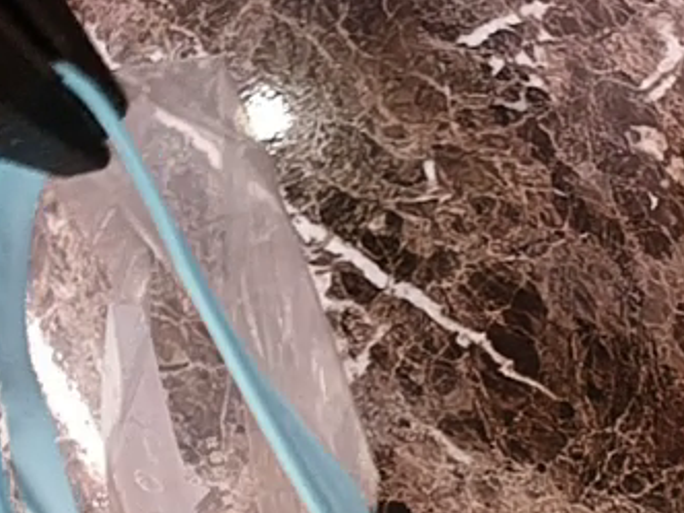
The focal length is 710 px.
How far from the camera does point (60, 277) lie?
24.2 centimetres

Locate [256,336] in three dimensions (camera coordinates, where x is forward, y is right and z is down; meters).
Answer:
(0.231, -0.028, 0.027)

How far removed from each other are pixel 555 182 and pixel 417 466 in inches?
4.24

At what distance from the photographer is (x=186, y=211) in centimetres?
24.2

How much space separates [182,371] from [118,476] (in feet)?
0.144

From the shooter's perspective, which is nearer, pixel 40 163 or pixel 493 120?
pixel 40 163

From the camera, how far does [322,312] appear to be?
232mm

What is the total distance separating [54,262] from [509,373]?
0.164m

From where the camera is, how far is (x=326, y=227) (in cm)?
24.0

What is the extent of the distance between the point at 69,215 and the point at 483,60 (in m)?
0.163

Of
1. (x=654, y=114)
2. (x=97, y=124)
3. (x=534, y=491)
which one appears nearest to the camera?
(x=97, y=124)

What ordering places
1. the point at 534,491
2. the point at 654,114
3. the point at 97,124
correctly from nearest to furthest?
the point at 97,124
the point at 534,491
the point at 654,114

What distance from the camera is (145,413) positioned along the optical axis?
23.1 centimetres

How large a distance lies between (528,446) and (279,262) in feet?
0.337

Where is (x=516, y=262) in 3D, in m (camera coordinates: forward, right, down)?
(0.234, 0.059, 0.003)

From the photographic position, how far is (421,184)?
0.241 metres

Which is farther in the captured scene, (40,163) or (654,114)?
(654,114)

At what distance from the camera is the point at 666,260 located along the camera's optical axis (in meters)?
0.231

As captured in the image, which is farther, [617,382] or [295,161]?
[295,161]

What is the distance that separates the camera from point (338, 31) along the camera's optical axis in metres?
0.254

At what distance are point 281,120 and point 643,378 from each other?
0.156 m

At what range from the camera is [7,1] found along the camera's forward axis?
71 mm

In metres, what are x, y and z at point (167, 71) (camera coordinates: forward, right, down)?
(0.252, -0.066, -0.068)
